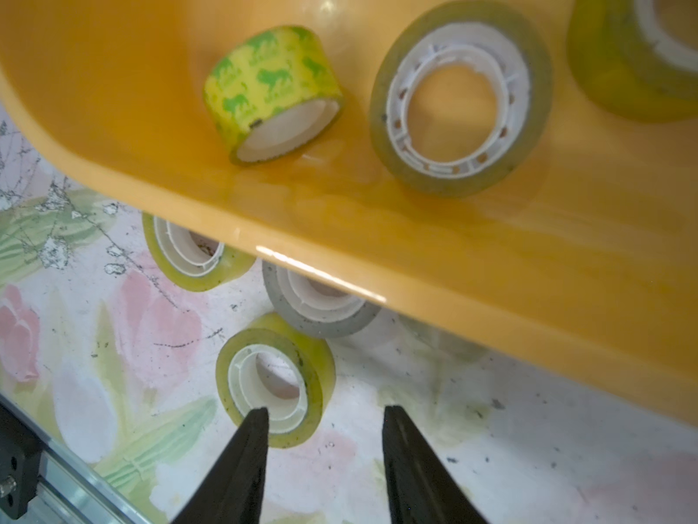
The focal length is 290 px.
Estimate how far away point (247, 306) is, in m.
0.134
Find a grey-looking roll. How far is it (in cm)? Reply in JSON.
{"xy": [316, 308], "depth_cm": 10.3}
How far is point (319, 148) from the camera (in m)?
0.108
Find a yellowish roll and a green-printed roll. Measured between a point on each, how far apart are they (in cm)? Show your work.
Yellowish roll: at (198, 253), depth ≈ 12.7 cm
Green-printed roll: at (270, 91), depth ≈ 7.5 cm
Difference across the image ≈ 5.5 cm
Depth difference = 12.7 − 7.5 = 5.2 cm
Distance = √(difference across the image² + depth difference²) = √(5.5² + 5.2²) = 7.6 cm
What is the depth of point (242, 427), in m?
0.083
